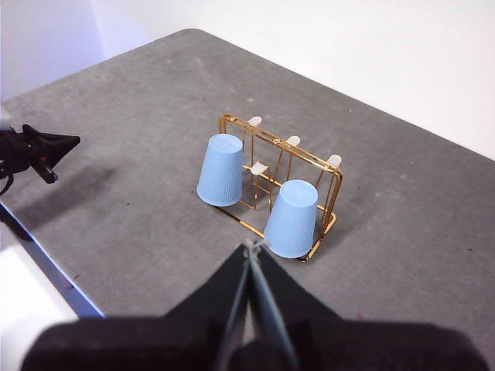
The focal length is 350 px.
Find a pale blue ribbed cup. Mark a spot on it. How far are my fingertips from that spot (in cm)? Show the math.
Where the fingertips would meet: pixel (253, 251), depth ~ 13.4 cm
Pale blue ribbed cup: pixel (219, 188), depth ~ 55.9 cm
Ahead = object depth - fingertip depth = 55.9 - 13.4 = 42.5 cm
Right of the fingertips ~ -5.5 cm
Down from the fingertips ~ -1.8 cm
Straight-line distance = sqrt(ahead**2 + right**2 + down**2) = sqrt(42.5**2 + (-5.5)**2 + (-1.8)**2) = 42.9 cm
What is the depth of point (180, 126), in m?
0.805
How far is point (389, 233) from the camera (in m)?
0.641
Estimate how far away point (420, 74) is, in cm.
78.6
